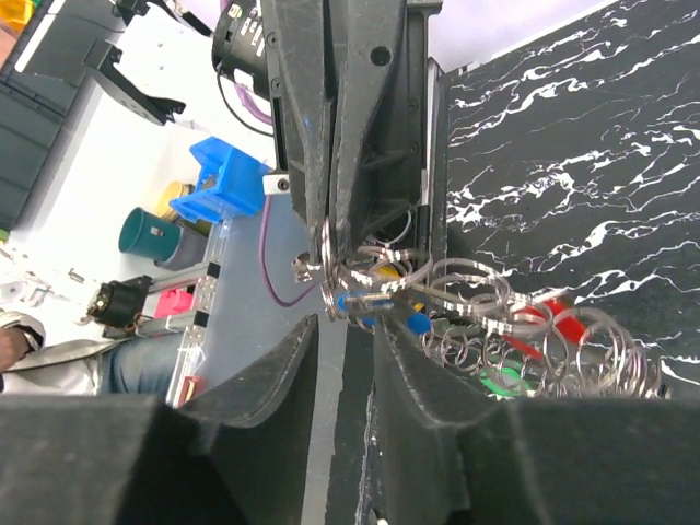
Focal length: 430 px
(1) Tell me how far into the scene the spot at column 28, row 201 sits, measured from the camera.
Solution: about 203.3 cm
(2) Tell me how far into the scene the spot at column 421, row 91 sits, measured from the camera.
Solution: about 19.2 cm
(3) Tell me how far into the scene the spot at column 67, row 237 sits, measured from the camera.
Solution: about 214.0 cm
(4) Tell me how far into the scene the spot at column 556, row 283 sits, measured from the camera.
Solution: about 45.1 cm
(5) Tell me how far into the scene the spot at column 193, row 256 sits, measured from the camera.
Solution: about 231.1 cm
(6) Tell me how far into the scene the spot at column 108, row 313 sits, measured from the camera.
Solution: about 102.1 cm
